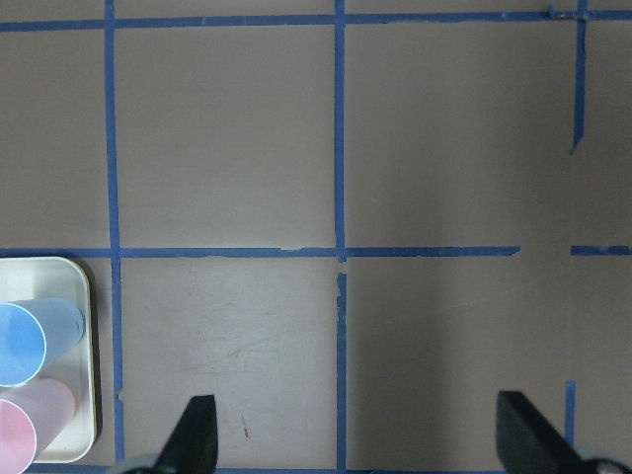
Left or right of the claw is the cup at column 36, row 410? left
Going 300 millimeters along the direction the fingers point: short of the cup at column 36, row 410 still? no
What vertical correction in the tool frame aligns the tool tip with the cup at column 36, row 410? down by 134 millimeters
